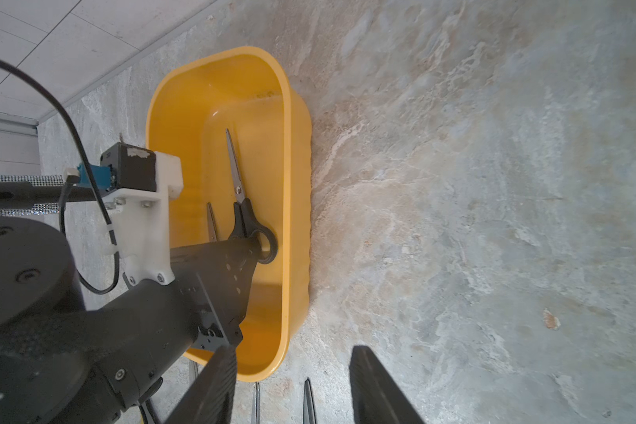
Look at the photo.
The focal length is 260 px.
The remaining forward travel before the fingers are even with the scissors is 6.6 inches.
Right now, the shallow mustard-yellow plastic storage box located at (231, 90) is 9.6 inches from the gripper tips.
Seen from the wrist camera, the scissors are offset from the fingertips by 1.9 inches left.
